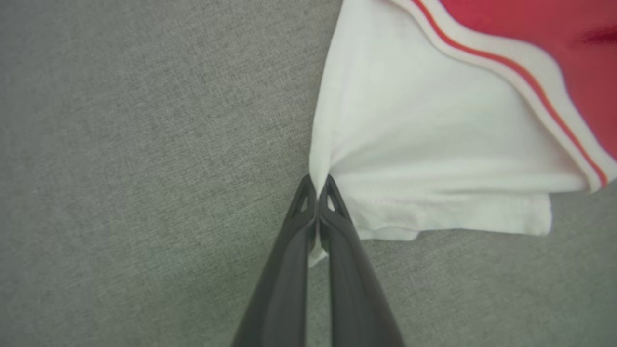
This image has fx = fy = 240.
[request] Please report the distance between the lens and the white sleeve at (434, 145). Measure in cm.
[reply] ~11.0 centimetres
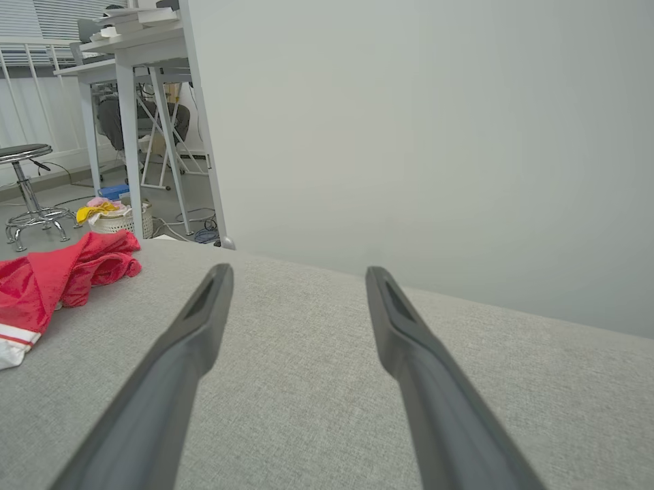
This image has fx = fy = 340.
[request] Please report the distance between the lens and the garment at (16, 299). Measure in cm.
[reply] ~30.5 centimetres
